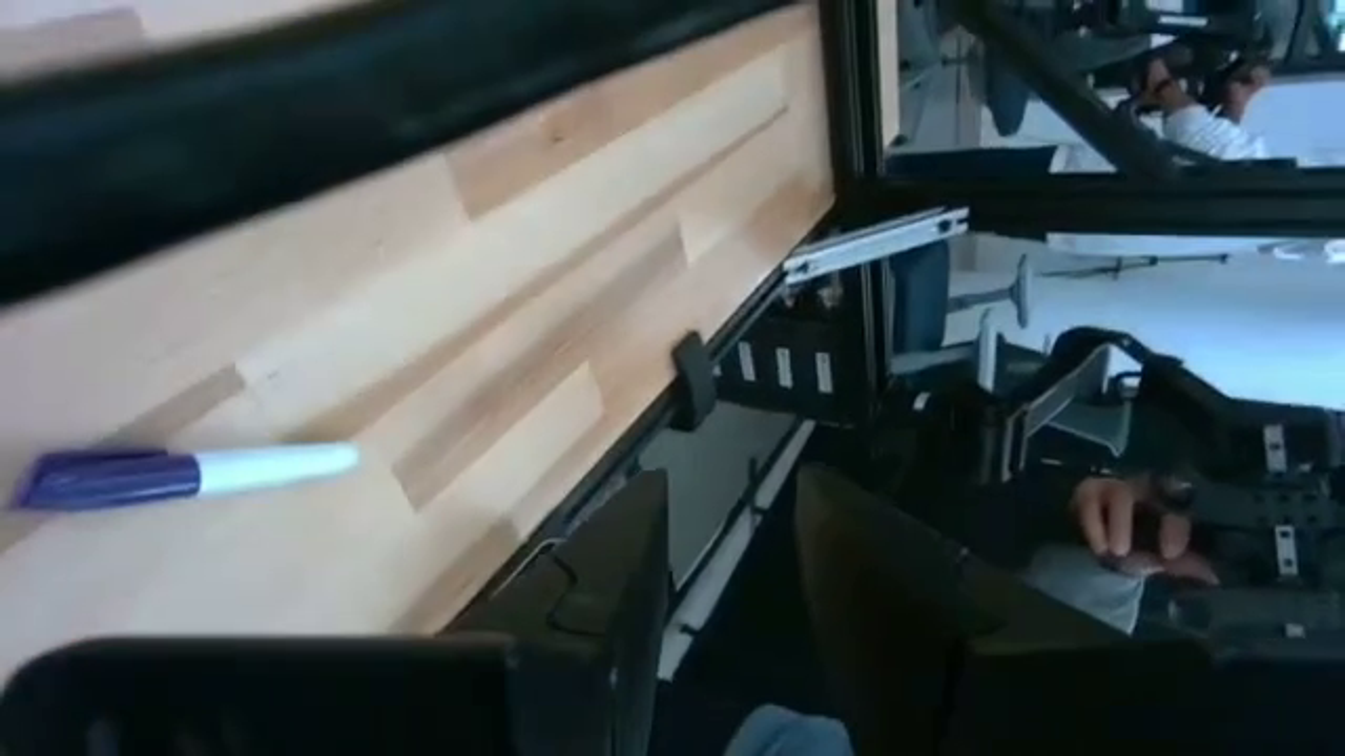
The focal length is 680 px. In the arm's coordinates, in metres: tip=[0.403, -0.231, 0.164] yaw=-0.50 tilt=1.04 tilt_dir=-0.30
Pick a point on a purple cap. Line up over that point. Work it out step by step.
Purple cap: at (190, 473)
Where the gripper would land: (209, 398)
Error right in the image ≈ -0.010 m
Error up in the image ≈ -0.019 m
Image right, in the arm's axes = (cos(yaw), sin(yaw)) = (cos(-0.50), sin(-0.50)) = (0.878, -0.479)
Image up, in the arm's axes = (-sin(yaw), cos(yaw)) = (0.479, 0.878)
Move = error right · image right + error up · image up = -0.010 · (0.878, -0.479) + (-0.019) · (0.479, 0.878) = (-0.018, -0.012) m
Target = tip + move = (0.403, -0.231) + (-0.018, -0.012) = (0.385, -0.243) m
Distance to move = √((-0.018)² + (-0.012)²) = 0.022 m
Already lined up (within 0.02 m)? 0.022 ≥ 0.02, so no
